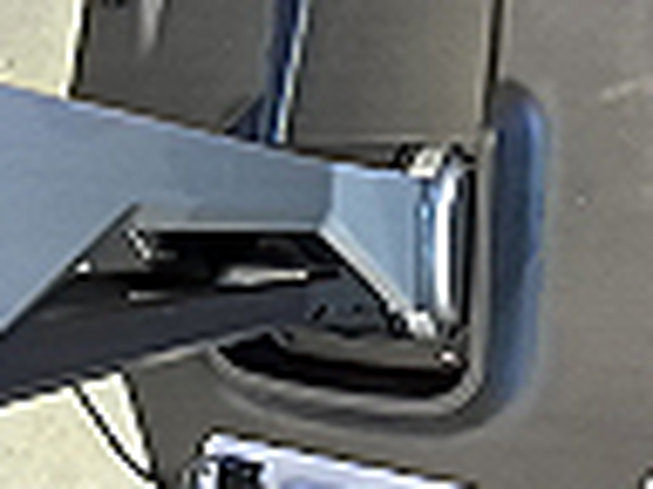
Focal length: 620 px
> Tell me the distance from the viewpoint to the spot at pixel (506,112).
390mm
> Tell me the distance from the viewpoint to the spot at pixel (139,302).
202mm
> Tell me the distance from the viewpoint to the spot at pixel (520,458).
369mm
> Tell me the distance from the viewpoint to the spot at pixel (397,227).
317mm
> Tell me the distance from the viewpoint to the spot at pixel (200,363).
501mm
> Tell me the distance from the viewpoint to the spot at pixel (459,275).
348mm
